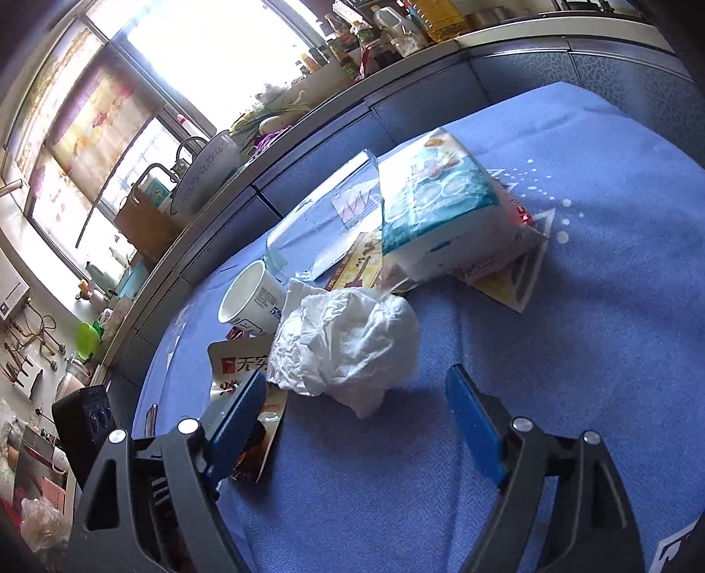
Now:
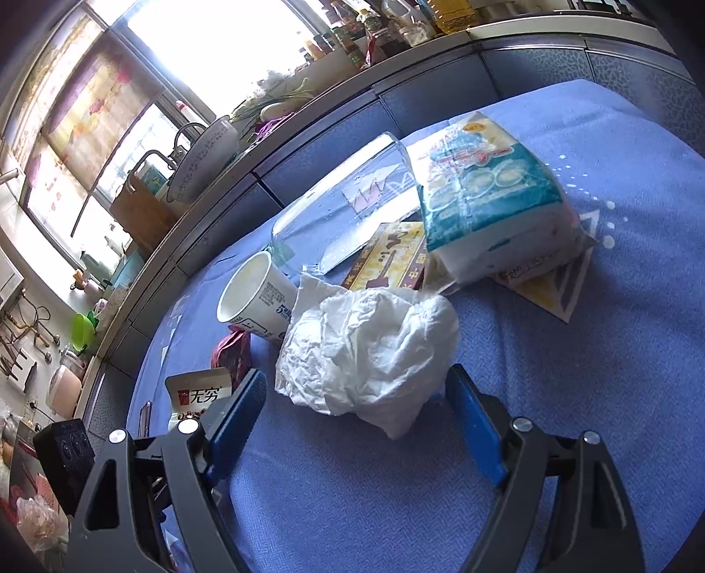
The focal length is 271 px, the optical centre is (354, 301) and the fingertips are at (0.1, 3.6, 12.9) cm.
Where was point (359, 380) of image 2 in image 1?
[332, 365]
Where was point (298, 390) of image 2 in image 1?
[283, 376]
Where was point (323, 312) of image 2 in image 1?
[303, 308]
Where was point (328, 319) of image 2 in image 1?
[307, 313]
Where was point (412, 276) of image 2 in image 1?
[381, 277]
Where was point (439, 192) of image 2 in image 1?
[396, 205]
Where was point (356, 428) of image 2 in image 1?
[333, 409]
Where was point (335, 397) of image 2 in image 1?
[311, 378]
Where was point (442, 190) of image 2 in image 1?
[398, 203]
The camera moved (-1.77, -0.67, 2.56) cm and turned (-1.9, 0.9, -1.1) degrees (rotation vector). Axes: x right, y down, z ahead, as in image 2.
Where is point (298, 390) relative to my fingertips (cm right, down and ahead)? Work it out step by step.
In image 1: (283, 376)
Lens distortion: small
Without the rotation = (283, 376) rotated by (1.9, -0.9, 1.1) degrees = (278, 365)
Shift in y = 365 - 390 = -25 px
Pixels from centre = 365 - 301 = 64 px
Depth = (focal length * move down - pixels from centre * move ahead) / shift = (271 * (-0.67) - 64 * 2.56) / (-25) = (-181.57 - 163.84) / (-25) = -345.41 / (-25) = 13.8 cm
Right of the camera ≈ -3.0 cm
Down from the camera ≈ 4.8 cm
Offset = (right, down, depth) - fingertips = (-3.0, 4.8, 13.8) - (0.1, 3.6, 12.9) = (-3.1, 1.2, 0.9) cm
Between the fingers? maybe
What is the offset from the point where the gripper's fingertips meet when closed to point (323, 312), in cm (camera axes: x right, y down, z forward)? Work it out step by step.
In image 1: (303, 308)
Lens distortion: small
Without the rotation = (303, 308) rotated by (1.9, -0.9, 1.1) degrees = (299, 298)
Shift in x = 299 - 323 = -24 px
Pixels from centre = 299 - 354 = -55 px
Depth = (focal length * move right - pixels from centre * move ahead) / shift = (271 * (-1.77) - (-55) * 2.56) / (-24) = (-479.67 - (-140.8)) / (-24) = -338.87 / (-24) = 14.1 cm
Right of the camera = (x - centre x) * depth / focal length = (323 - 354) * 14.1 / 271 = -1.6 cm
Down from the camera = (y - centre y) * depth / focal length = (312 - 301) * 14.1 / 271 = 0.6 cm
Offset = (right, down, depth) - fingertips = (-1.6, 0.6, 14.1) - (0.1, 3.6, 12.9) = (-1.7, -3.0, 1.2) cm
Between the fingers? no
